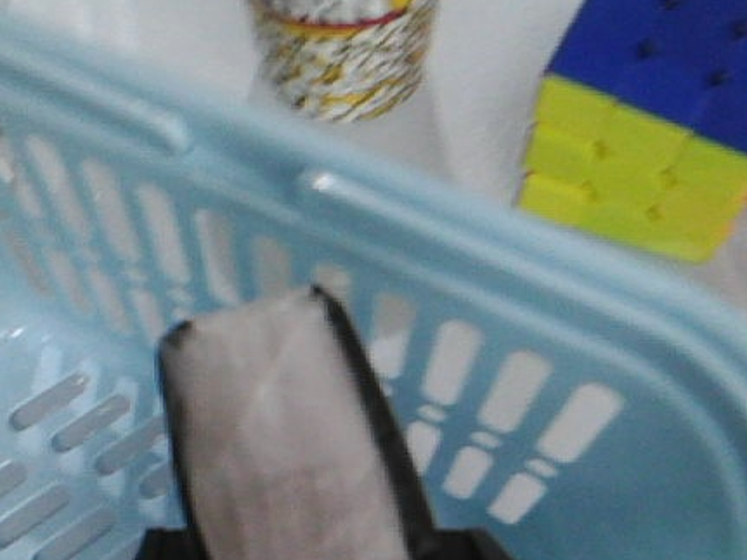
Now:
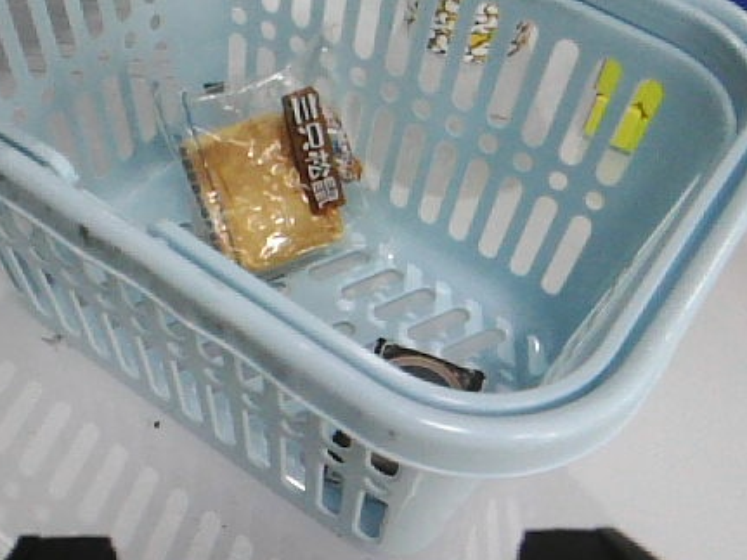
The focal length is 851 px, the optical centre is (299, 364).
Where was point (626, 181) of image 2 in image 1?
[582, 469]
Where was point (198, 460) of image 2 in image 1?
out of view
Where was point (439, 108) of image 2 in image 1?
hidden
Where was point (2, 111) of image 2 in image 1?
out of view
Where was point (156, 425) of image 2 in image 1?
out of view
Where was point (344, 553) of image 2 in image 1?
out of view
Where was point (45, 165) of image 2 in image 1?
out of view
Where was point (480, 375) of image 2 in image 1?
out of view
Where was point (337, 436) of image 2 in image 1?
out of view
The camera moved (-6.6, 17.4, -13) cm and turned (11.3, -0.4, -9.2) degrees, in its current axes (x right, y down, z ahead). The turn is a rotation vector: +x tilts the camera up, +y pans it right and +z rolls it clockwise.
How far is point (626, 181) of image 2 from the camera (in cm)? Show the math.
Match in image 1: (582, 469)
Lens distortion: small
Corrected for the turn = (582, 469) rotated by (-11.3, 0.4, 9.2) degrees = (568, 694)
Parallax in y = 694 - 181 = 513 px
Pixels from centre = 694 - 364 = 330 px
Depth = (focal length * move down - pixels from centre * move ahead) / parallax = (851 * 17.4 - 330 * (-13)) / 513 = (14807.4 - (-4290)) / 513 = 19097.4 / 513 = 37.2 cm
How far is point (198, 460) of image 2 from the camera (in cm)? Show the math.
Match in image 1: out of view, so can't triangulate
Estimated depth: about 41.4 cm
